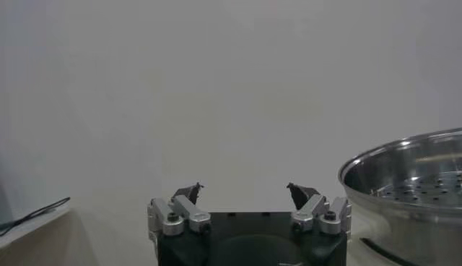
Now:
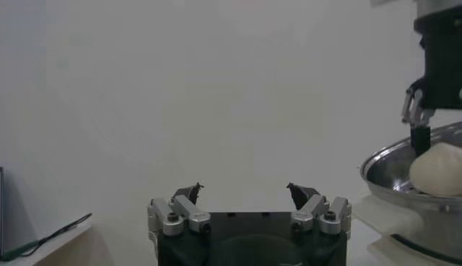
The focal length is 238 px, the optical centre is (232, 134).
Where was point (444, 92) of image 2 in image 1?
moved
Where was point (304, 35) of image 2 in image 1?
[299, 32]
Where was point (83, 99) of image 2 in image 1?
[68, 80]
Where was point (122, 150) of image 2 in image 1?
[106, 136]
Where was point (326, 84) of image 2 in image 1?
[317, 83]
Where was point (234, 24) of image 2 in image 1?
[229, 15]
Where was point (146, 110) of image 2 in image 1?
[133, 96]
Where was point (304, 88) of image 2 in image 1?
[294, 86]
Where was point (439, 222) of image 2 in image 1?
[406, 230]
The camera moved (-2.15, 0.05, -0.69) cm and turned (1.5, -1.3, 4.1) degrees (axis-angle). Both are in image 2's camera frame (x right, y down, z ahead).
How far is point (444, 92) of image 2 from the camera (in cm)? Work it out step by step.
In image 1: it moved, so can't triangulate
Estimated depth ≈ 26.4 cm
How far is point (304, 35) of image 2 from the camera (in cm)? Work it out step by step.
In image 1: (299, 32)
Lens distortion: small
With the camera's turn undone = (299, 32) rotated by (-1.5, 1.3, -4.1) degrees = (297, 34)
Disparity in x = 297 − 304 = -7 px, too small to triangulate
Estimated depth ≈ 59.2 cm
